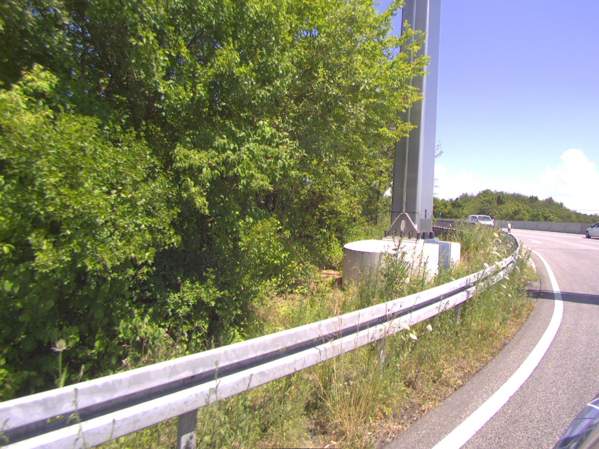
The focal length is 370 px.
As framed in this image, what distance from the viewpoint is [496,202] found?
257 feet

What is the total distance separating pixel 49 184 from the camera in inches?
107

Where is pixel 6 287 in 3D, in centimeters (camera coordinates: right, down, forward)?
(-257, 53, 328)

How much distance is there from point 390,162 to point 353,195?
20.7ft

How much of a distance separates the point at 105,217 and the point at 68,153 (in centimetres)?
71

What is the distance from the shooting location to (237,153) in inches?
163

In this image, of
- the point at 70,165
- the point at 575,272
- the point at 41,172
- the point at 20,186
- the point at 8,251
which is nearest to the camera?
the point at 41,172

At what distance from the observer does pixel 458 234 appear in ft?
41.9

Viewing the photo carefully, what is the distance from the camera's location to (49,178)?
8.54 ft

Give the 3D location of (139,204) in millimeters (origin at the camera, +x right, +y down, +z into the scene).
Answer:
(-1421, -173, 3298)

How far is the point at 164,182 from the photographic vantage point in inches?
157

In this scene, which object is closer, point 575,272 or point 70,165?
point 70,165

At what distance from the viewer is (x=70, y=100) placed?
3406mm

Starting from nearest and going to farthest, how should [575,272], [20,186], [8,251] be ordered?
[8,251] → [20,186] → [575,272]

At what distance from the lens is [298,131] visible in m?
4.74

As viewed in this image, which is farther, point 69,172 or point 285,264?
point 285,264

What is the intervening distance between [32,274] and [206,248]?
1.90m

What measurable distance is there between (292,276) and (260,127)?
3.92 m

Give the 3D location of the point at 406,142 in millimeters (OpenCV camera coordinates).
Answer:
(2611, -1930, 9085)

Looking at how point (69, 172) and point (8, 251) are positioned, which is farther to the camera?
point (69, 172)

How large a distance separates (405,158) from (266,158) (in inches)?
228

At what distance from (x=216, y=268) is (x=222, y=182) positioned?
1.06 m

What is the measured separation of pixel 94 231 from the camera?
3029 millimetres
